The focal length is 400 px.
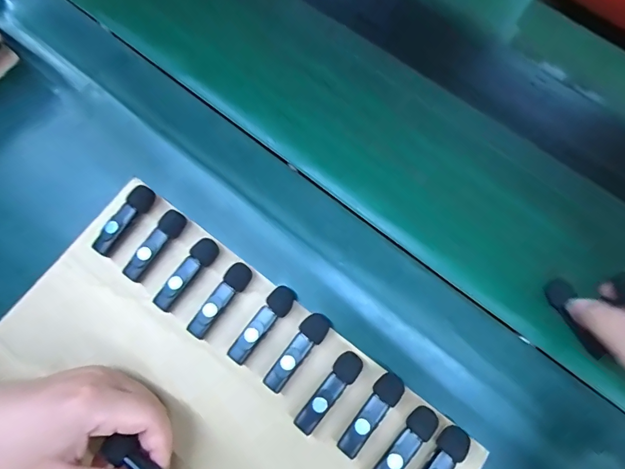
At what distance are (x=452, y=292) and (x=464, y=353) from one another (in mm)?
47

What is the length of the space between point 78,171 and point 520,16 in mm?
916

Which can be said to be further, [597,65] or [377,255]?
[597,65]

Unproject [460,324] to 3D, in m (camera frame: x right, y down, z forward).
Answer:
(0.114, 0.070, 0.307)

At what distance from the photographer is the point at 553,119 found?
41.80 inches

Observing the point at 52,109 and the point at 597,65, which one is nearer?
the point at 52,109

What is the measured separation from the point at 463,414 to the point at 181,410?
0.213 metres

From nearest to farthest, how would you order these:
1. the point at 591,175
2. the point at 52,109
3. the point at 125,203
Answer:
1. the point at 125,203
2. the point at 52,109
3. the point at 591,175

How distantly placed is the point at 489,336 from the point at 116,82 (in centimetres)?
39.2

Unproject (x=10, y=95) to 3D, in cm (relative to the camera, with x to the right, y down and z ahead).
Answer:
(-28.6, -13.2, 38.2)

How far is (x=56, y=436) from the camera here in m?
0.233

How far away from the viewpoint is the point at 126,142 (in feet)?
1.327

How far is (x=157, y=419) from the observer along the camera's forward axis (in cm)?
26.0

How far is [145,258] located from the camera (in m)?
0.317

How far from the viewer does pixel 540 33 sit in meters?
0.881

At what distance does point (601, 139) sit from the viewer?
101.3cm

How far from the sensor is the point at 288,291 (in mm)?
310

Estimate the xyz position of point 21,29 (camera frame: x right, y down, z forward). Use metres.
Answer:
(-0.279, -0.196, 0.386)

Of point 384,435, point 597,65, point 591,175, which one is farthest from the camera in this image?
point 591,175

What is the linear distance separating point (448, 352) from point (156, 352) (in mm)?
255

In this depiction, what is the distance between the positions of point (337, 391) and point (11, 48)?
42.8cm

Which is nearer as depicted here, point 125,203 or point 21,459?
point 21,459

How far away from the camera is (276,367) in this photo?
0.293 meters
